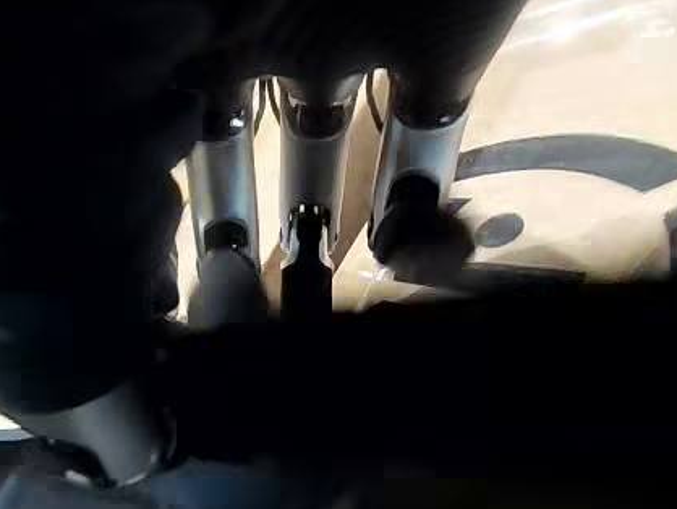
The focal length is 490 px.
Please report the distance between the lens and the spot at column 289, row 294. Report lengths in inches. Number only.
4
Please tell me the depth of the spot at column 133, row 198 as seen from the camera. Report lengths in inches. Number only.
2
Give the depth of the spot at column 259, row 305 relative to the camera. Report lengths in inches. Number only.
4
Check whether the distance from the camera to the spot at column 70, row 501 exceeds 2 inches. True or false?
True.
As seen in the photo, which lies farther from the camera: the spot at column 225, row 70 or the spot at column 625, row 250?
spot at column 625, row 250
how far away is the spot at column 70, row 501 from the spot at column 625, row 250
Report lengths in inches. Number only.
5
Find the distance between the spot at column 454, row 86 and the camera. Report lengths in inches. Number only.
3
